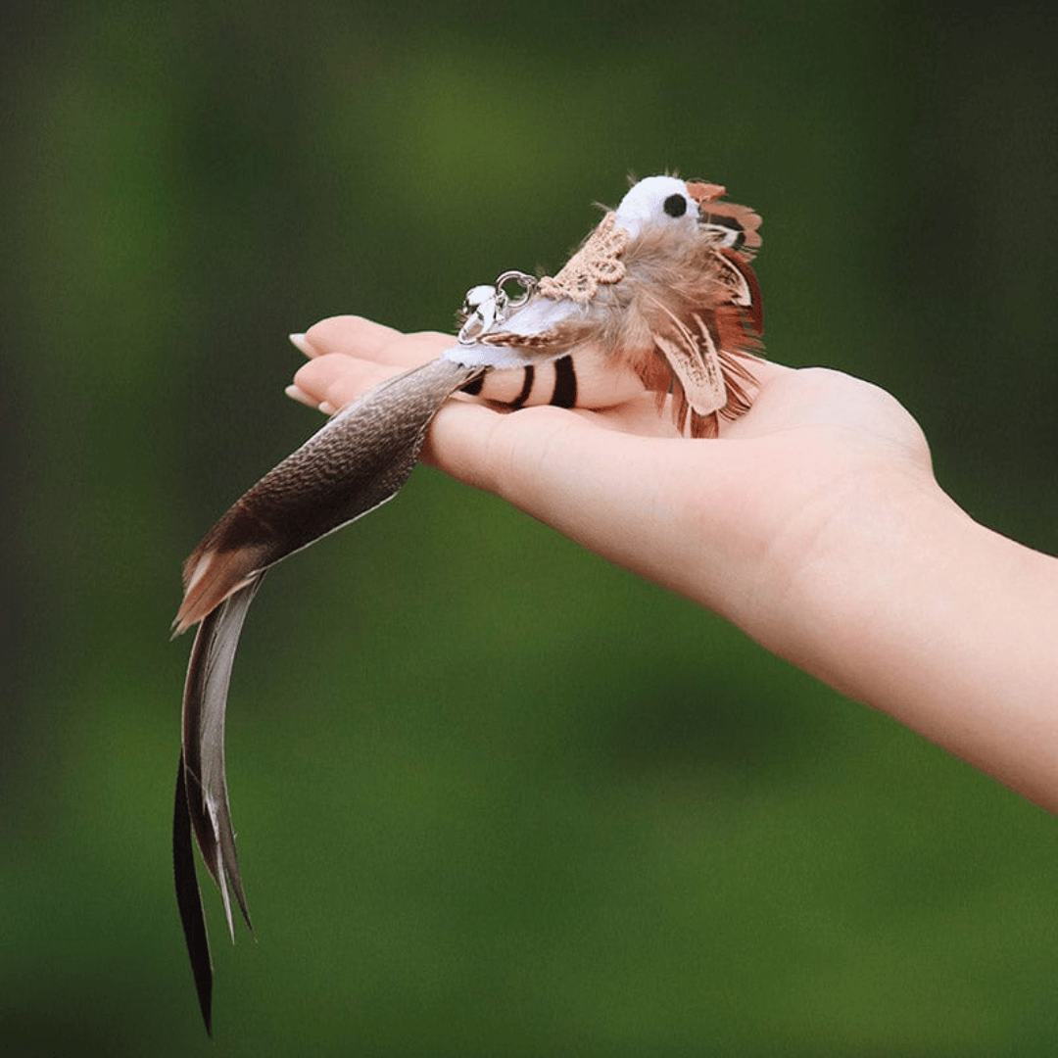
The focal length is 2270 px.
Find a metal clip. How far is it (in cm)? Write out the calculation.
Location: (493, 305)
Edges: (458, 339), (532, 275)
Size in pixels = sqrt((532 - 458)^2 + (339 - 275)^2) = 98 px
Physical size: about 2.6 cm
Depth = focal length * physical size / size in pixels = 2270 * 2.6 / 98 = 60.2 cm
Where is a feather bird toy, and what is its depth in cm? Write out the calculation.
Location: (510, 360)
Edges: (173, 817), (719, 201)
Size in pixels = sqrt((719 - 173)^2 + (817 - 201)^2) = 823 px
Physical size: about 21.5 cm
Depth = focal length * physical size / size in pixels = 2270 * 21.5 / 823 = 59.3 cm
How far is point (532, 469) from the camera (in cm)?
55.7
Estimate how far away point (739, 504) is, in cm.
52.2
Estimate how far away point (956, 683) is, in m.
0.486
